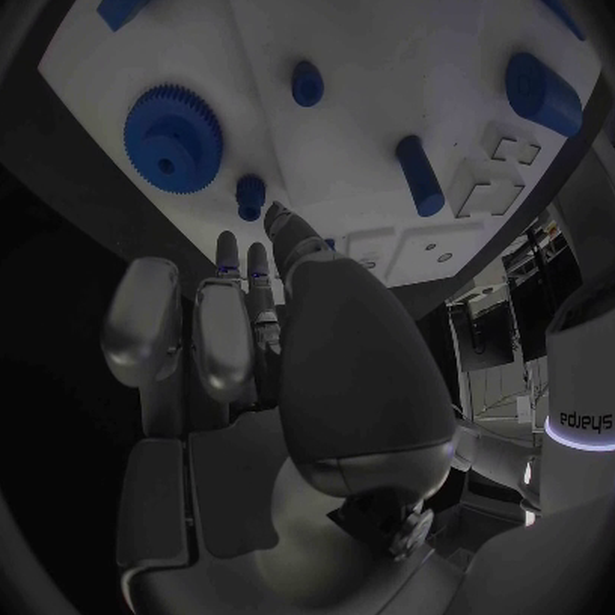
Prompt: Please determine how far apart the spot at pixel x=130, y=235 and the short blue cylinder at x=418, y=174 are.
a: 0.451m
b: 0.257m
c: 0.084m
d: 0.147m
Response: b

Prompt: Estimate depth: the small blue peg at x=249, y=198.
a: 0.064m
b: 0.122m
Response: b

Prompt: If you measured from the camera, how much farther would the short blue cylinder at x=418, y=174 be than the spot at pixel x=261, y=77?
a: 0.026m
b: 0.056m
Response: a

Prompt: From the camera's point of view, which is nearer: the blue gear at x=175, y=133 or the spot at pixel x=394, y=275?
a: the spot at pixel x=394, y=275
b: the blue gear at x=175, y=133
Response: b

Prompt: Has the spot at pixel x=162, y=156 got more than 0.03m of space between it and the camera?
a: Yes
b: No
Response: a

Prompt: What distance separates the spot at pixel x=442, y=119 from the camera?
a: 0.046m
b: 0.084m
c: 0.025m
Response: b

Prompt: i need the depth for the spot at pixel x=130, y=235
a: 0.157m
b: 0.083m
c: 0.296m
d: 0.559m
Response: a

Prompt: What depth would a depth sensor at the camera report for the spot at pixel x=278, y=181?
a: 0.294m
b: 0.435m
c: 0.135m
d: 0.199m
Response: c

